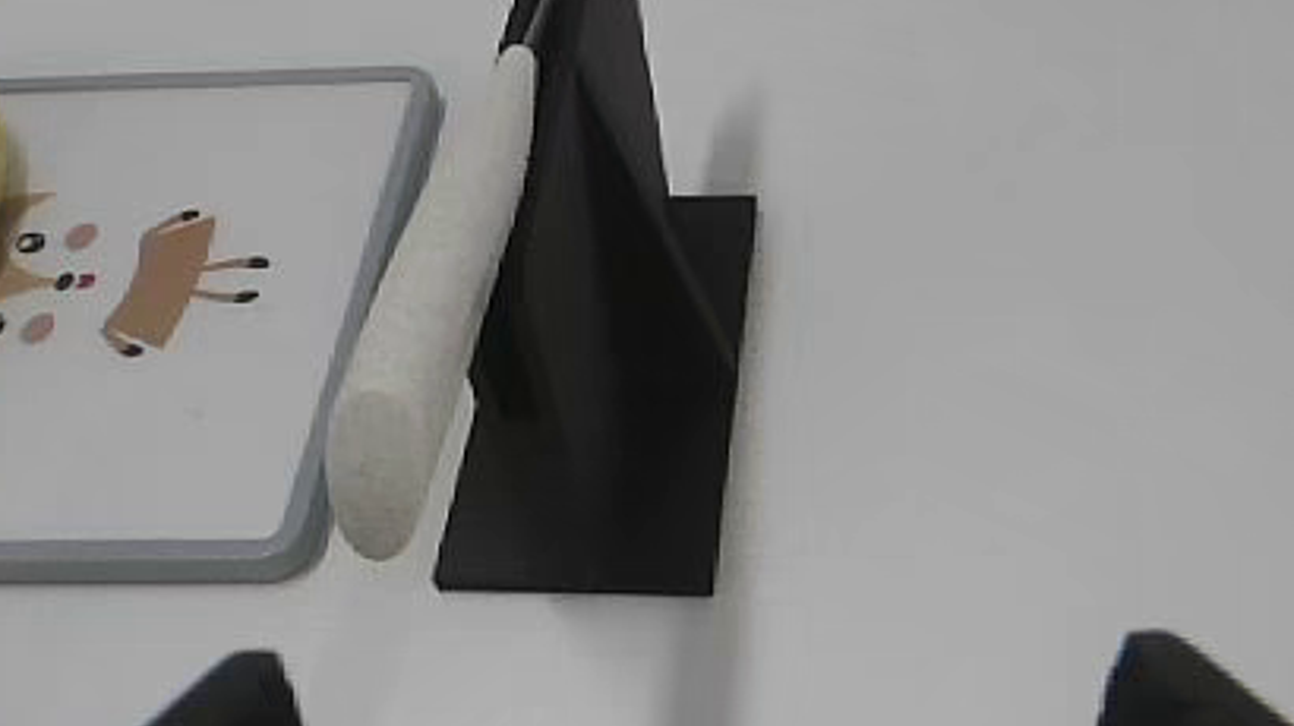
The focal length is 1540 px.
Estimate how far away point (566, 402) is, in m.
0.375
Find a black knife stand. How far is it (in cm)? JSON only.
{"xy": [591, 487], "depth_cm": 40.4}
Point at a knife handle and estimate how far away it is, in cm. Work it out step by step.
Position in the image: (392, 408)
Edges: (380, 281), (482, 314)
Size in pixels = √((482 - 380)² + (314 - 281)²) = 107 px
Real size ≈ 2.0 cm
Depth = focal length × real size / size in pixels = 1540 × 2.0 / 107 = 28.8 cm
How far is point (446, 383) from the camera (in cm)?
28.3
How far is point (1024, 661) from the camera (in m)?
0.394
